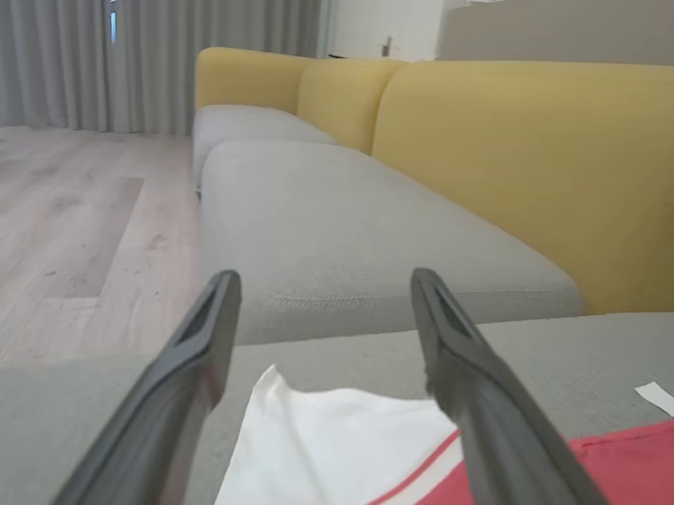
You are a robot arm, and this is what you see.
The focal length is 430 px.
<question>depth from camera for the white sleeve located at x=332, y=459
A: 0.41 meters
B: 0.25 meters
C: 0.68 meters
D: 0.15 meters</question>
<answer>B</answer>
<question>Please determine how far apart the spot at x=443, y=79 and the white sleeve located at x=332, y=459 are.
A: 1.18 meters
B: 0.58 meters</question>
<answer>A</answer>
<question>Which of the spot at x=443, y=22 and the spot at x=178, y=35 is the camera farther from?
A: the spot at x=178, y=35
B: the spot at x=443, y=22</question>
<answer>A</answer>
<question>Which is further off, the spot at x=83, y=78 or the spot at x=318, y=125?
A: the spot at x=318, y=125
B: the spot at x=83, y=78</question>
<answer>B</answer>
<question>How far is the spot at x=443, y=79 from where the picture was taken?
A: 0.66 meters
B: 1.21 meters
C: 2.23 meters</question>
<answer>B</answer>
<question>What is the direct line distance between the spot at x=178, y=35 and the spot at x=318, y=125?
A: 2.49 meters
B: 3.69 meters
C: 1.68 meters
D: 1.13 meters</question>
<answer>C</answer>
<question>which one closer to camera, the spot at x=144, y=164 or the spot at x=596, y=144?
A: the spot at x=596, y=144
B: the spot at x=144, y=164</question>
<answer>A</answer>
